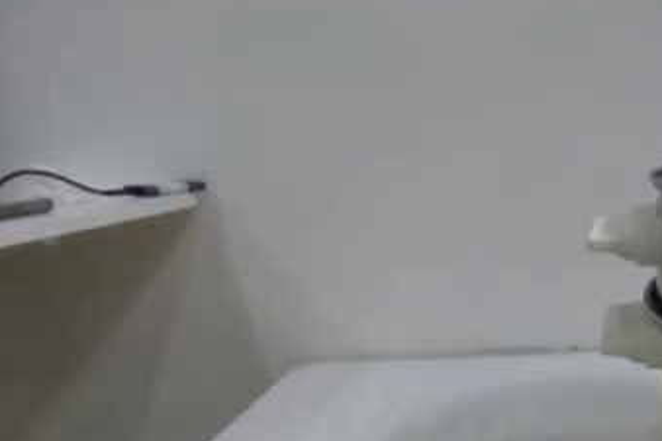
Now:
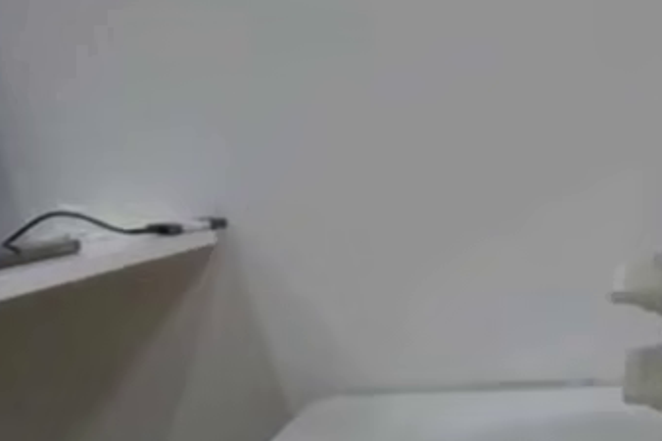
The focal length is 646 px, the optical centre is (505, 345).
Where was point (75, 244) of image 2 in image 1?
[47, 202]
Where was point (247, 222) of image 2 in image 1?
[225, 186]
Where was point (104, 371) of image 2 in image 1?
[82, 337]
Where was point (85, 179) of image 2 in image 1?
[58, 139]
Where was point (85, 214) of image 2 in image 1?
[57, 173]
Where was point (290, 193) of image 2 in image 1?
[270, 154]
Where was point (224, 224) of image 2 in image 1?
[203, 187]
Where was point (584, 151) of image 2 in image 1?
[569, 113]
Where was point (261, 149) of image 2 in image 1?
[240, 109]
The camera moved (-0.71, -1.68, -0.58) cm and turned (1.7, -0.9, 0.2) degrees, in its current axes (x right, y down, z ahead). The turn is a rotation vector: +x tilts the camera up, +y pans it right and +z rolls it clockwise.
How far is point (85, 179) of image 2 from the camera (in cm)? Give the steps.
Same point in image 1: (58, 139)
Lens distortion: too large to triangulate
Estimated depth ≈ 74.3 cm
